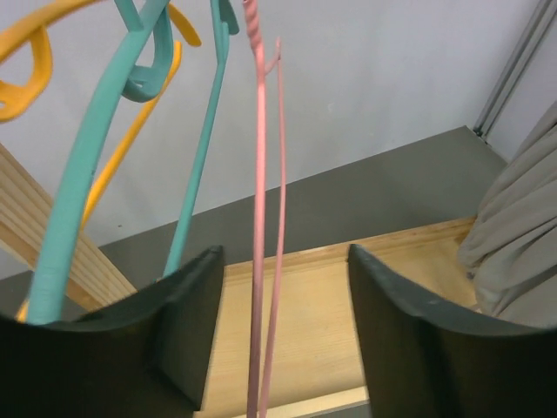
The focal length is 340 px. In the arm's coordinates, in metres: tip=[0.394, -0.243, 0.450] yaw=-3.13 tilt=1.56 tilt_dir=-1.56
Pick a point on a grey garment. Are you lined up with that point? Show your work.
Grey garment: at (507, 252)
Going straight down, the gripper lands at: (294, 415)
Error right in the picture: about 0.242 m
Error up in the picture: about 0.124 m
Picture right, in the arm's axes = (cos(yaw), sin(yaw)) = (cos(-3.13), sin(-3.13)) = (-1.000, -0.012)
Picture up, in the arm's axes = (-sin(yaw), cos(yaw)) = (0.012, -1.000)
Move = error right * picture right + error up * picture up = 0.242 * (-1.000, -0.012) + 0.124 * (0.012, -1.000) = (-0.241, -0.127) m
Target = tip + move = (0.394, -0.243) + (-0.241, -0.127) = (0.153, -0.370) m
Distance to move = sqrt((-0.241)^2 + (-0.127)^2) = 0.272 m
Lined up (within 0.02 m)? 0.272 >= 0.02, so no
